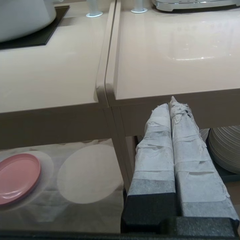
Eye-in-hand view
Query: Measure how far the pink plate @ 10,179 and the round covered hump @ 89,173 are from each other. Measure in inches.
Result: approx. 10.7 in
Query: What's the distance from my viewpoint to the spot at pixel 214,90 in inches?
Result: approx. 13.6 in
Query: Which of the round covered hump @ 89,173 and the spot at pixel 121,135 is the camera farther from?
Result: the round covered hump @ 89,173
